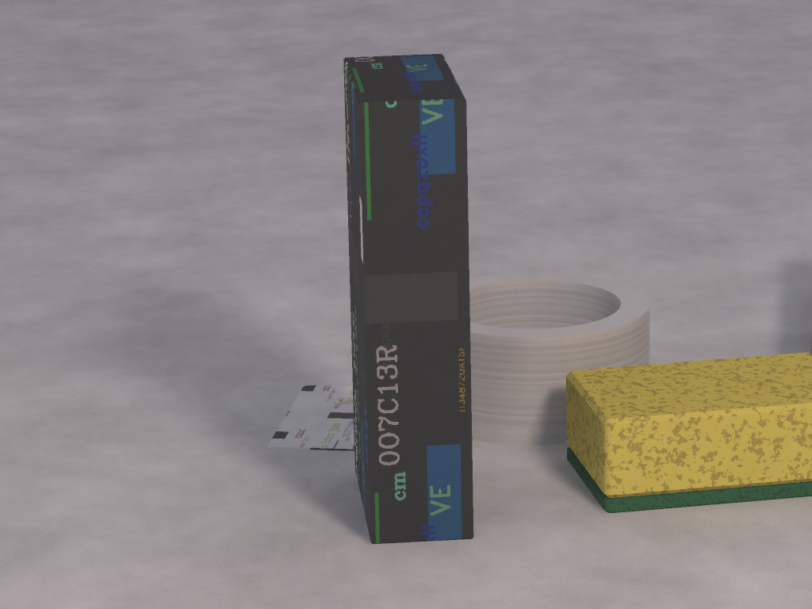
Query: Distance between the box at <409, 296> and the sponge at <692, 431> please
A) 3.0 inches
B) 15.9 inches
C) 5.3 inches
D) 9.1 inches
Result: C
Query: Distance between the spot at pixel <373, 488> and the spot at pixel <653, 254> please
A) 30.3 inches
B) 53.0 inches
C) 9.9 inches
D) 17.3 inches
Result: D
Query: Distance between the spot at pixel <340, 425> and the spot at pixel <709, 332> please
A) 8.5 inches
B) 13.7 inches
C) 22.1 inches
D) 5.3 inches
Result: A
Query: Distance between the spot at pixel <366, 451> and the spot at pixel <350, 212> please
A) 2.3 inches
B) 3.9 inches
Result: B
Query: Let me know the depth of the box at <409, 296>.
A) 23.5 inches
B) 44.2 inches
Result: B
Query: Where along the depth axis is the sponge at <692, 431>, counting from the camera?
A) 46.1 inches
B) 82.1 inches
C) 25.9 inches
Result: A
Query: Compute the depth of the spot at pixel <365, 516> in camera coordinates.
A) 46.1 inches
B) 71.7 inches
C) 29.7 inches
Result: A
